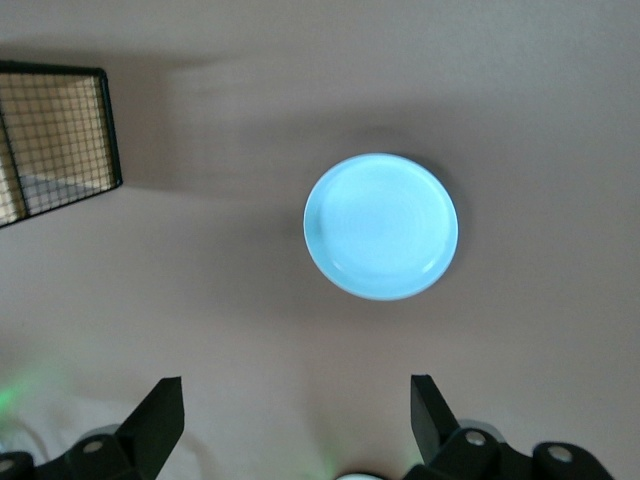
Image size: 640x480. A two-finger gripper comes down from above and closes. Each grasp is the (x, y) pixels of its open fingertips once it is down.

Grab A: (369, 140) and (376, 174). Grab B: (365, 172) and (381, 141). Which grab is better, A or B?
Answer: A

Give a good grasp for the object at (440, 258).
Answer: [[347, 297], [360, 269]]

